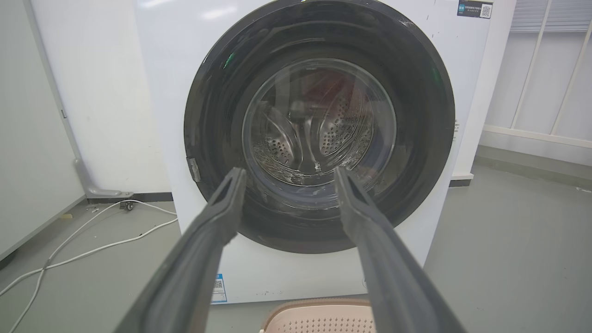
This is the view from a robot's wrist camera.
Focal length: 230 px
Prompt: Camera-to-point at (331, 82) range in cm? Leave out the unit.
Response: 42.8

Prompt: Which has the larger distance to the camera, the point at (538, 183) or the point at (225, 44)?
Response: point at (538, 183)

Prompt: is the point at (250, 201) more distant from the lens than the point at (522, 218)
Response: No

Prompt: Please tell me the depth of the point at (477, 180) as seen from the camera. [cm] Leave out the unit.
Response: 126.4

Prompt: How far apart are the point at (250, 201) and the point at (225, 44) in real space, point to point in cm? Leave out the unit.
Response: 28.7

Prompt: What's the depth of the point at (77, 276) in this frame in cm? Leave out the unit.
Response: 72.7

